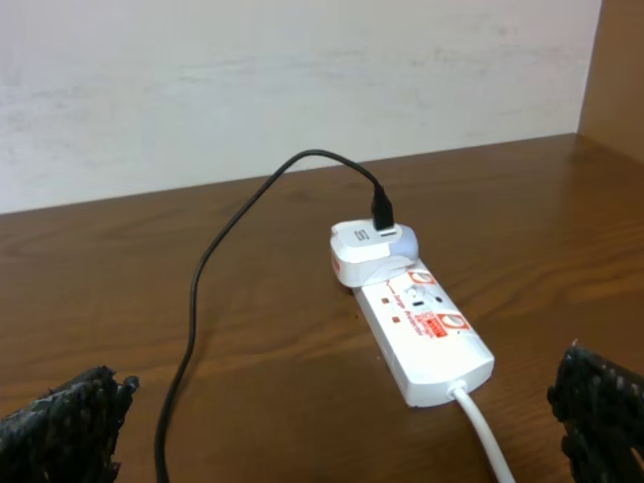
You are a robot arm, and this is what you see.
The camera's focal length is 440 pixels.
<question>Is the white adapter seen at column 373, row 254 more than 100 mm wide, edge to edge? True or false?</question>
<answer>false</answer>
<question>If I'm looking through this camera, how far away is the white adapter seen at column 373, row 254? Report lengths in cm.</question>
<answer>34.1</answer>
